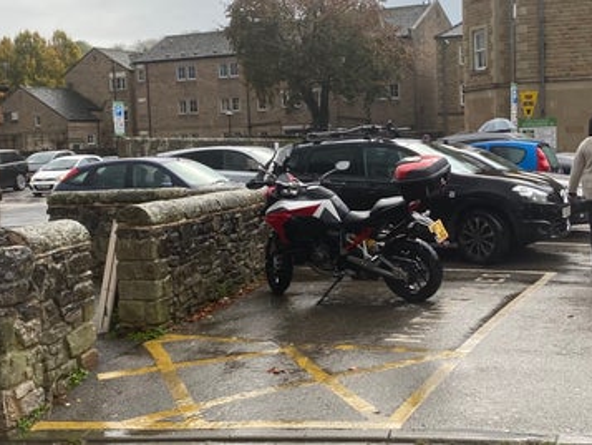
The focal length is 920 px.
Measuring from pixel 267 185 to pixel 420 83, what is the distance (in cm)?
5651

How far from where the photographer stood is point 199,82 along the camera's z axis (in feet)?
237

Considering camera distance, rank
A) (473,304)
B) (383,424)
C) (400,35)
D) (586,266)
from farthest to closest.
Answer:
(400,35) > (586,266) > (473,304) > (383,424)

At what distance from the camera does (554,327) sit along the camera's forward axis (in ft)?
24.3

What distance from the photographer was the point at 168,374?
669 cm

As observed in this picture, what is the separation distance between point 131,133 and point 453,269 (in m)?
69.7

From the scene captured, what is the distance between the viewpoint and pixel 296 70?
5314cm

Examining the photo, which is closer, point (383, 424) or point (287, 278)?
point (383, 424)

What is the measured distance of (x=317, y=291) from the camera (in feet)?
31.5

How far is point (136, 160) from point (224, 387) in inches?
339

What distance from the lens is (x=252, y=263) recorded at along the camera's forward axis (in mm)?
9988

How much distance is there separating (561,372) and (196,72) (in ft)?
224

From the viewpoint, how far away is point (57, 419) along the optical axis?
5.94m

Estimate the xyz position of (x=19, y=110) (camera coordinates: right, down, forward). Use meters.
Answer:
(-22.41, -9.14, 78.16)

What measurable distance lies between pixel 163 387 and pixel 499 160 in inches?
303

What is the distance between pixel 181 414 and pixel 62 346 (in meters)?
1.13

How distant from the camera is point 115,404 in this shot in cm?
610

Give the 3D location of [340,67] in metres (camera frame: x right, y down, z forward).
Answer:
(2.60, -8.96, 53.04)

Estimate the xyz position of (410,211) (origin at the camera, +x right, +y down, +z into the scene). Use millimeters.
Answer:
(1054, -100, 8403)

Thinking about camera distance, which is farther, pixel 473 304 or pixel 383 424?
pixel 473 304

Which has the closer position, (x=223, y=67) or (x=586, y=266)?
(x=586, y=266)

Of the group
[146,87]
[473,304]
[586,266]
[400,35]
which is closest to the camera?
[473,304]

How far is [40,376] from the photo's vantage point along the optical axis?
20.0 ft
